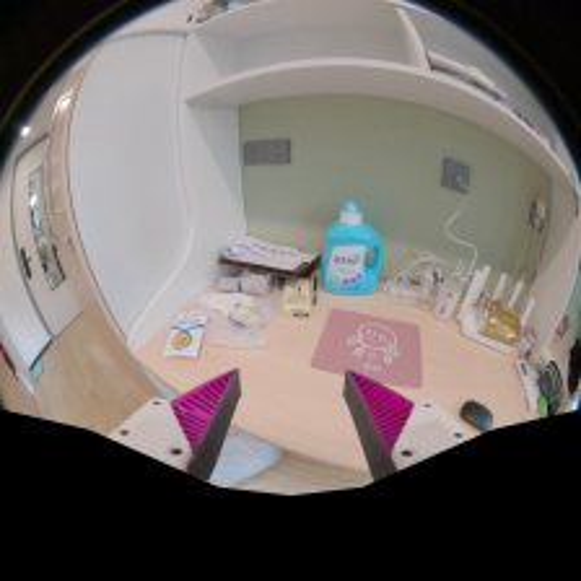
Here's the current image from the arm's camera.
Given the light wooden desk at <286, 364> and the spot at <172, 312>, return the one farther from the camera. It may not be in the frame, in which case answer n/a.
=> the spot at <172, 312>
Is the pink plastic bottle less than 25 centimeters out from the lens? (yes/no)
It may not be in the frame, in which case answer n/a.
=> n/a
